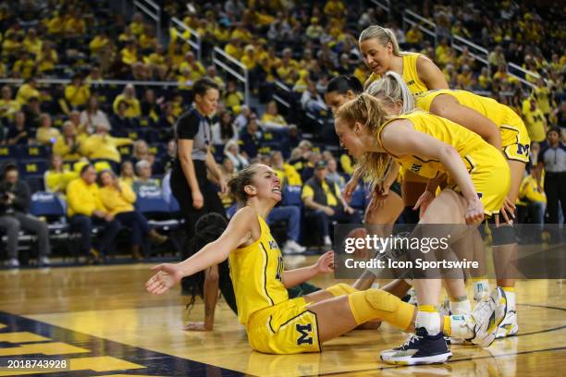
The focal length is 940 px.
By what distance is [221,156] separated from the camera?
13648 millimetres

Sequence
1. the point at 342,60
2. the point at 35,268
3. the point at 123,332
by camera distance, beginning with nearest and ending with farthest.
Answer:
1. the point at 123,332
2. the point at 35,268
3. the point at 342,60

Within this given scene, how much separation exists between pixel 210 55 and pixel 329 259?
13.0 meters

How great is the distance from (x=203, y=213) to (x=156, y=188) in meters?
5.19

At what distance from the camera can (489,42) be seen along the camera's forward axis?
17734 millimetres

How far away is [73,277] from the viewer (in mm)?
9594

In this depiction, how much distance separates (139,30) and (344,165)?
16.7 ft

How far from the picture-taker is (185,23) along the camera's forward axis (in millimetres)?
18156

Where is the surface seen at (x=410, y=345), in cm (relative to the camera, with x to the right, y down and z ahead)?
(57, 71, 423)

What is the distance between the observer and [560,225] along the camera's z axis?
43.4ft

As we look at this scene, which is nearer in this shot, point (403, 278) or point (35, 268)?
point (403, 278)

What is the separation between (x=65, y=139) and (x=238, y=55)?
19.0 feet

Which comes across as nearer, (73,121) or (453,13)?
(73,121)

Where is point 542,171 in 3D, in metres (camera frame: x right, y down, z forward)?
(3.85, -0.25, 13.90)

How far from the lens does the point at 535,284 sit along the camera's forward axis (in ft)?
26.5

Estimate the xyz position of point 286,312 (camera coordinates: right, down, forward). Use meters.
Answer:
(0.02, 0.61, 4.61)

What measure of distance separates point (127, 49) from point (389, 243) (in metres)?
12.1

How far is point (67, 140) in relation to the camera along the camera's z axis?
12.6 meters

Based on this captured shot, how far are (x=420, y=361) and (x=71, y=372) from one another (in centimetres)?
156

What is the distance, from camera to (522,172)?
202 inches

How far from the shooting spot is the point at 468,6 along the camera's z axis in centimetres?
1889

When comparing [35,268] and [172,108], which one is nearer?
[35,268]

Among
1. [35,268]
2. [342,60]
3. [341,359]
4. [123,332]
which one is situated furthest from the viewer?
[342,60]
